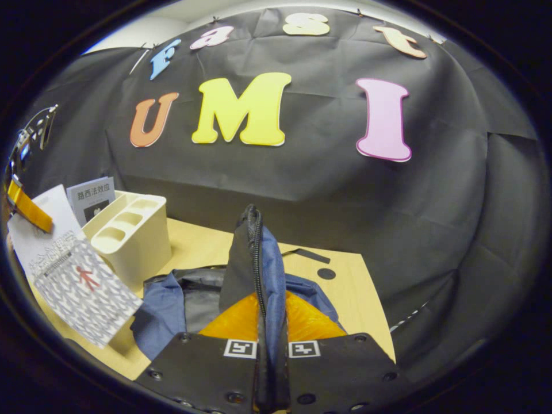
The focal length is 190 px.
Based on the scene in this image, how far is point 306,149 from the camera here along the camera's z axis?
52.5 centimetres

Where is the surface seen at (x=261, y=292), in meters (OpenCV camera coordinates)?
(-0.009, 0.065, 0.114)

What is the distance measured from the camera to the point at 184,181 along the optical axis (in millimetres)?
663

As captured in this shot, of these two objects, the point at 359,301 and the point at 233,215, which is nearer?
the point at 359,301

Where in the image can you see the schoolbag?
(250, 270)

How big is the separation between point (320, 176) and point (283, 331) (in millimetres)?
503

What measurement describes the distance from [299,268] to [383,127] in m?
0.528

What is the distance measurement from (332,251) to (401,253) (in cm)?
25.3

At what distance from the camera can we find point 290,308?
105 millimetres

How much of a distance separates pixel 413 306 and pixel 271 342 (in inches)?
32.57

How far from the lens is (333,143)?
0.496 meters

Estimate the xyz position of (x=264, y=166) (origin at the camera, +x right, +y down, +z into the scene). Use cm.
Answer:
(-3.3, -14.4, 57.3)

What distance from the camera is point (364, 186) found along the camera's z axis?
1.655 feet

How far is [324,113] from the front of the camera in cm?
48.3

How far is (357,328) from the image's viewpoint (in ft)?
0.997

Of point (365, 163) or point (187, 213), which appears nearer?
point (365, 163)

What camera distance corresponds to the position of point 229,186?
619mm

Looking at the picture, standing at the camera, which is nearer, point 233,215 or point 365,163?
point 365,163
